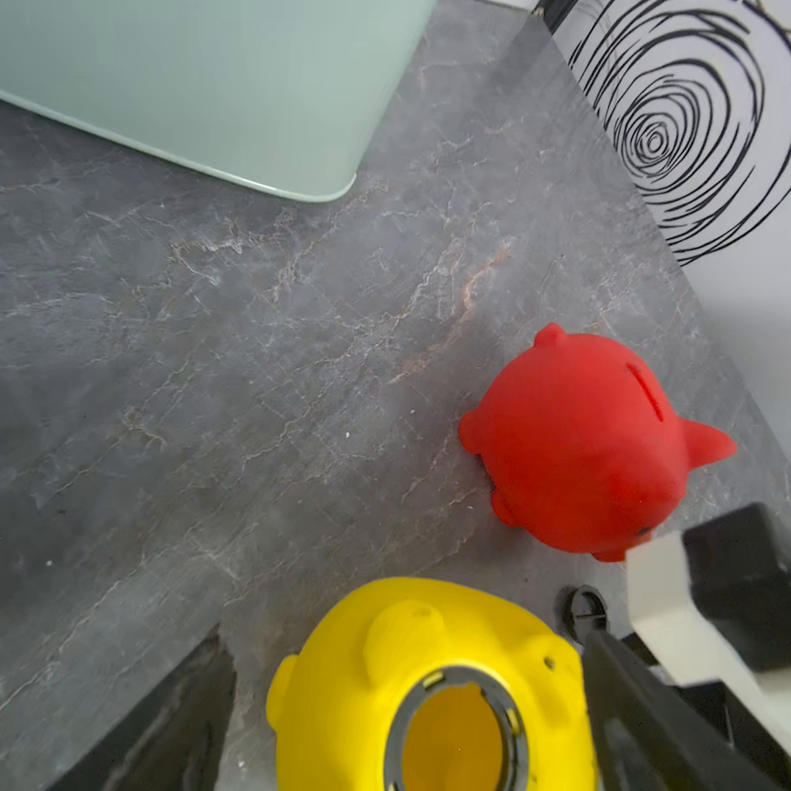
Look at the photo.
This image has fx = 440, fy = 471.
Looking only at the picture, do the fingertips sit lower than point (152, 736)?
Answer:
No.
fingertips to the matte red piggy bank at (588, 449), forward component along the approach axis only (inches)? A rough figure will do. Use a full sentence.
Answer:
The approach-axis offset between the TCP and the matte red piggy bank at (588, 449) is 5 inches.
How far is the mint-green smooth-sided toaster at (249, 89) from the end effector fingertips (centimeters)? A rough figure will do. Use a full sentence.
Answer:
From the fingertips, the distance to the mint-green smooth-sided toaster at (249, 89) comes to 22 centimeters.
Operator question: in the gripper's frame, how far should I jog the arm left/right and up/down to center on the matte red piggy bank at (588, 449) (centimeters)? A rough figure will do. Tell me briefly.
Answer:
It's 9 centimeters right and 3 centimeters down.
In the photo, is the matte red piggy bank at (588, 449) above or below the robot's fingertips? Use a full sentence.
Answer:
In the photo, the matte red piggy bank at (588, 449) is above the robot's fingertips.
